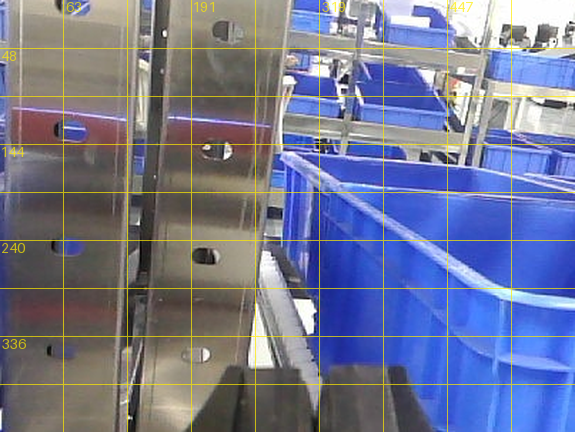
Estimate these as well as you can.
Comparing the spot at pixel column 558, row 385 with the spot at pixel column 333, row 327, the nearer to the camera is the spot at pixel column 558, row 385.
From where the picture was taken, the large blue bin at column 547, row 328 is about twenty-eight centimetres away.
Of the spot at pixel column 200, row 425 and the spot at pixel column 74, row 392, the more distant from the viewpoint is the spot at pixel column 74, row 392.
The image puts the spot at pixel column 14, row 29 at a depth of twenty-five centimetres.
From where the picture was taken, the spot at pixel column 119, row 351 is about thirty centimetres away.
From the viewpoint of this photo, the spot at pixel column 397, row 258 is forty-two centimetres away.
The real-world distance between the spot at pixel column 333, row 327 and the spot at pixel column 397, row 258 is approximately twenty-one centimetres.
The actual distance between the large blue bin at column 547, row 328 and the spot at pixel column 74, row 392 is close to twenty centimetres.
